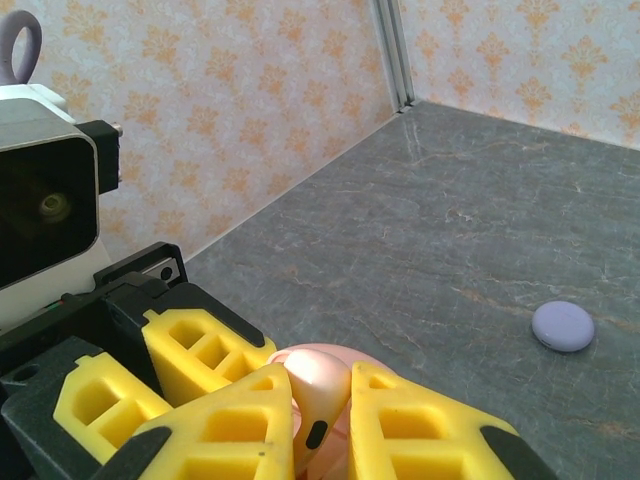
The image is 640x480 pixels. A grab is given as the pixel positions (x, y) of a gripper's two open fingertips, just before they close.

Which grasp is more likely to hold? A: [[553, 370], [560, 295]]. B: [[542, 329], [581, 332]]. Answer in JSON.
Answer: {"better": "A", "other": "too_narrow"}

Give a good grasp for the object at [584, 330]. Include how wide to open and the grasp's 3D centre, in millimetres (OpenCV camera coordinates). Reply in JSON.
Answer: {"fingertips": [[520, 322], [607, 340]], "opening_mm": 71, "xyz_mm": [223, 89, 363]}

